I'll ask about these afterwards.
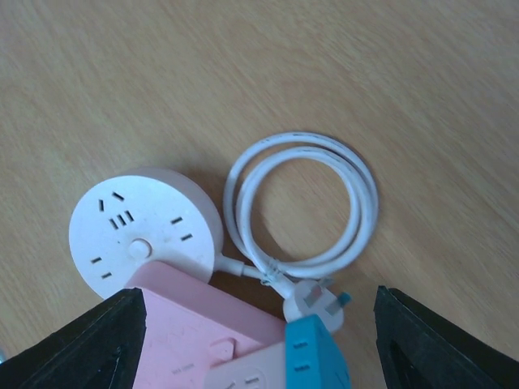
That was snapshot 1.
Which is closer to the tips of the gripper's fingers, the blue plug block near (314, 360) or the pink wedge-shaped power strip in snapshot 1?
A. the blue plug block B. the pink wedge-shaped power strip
A

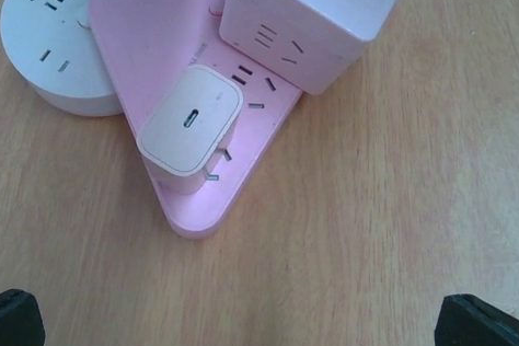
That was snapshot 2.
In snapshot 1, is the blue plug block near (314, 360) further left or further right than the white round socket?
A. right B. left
A

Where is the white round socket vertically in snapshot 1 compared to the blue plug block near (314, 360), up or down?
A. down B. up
B

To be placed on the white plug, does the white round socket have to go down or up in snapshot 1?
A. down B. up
A

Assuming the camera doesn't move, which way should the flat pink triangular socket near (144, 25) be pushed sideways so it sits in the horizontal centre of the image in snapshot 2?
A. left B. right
B

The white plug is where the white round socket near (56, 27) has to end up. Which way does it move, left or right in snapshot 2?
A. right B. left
A

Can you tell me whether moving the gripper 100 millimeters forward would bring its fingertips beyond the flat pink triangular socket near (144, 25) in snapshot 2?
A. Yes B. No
B

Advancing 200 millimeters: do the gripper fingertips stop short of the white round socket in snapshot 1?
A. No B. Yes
A

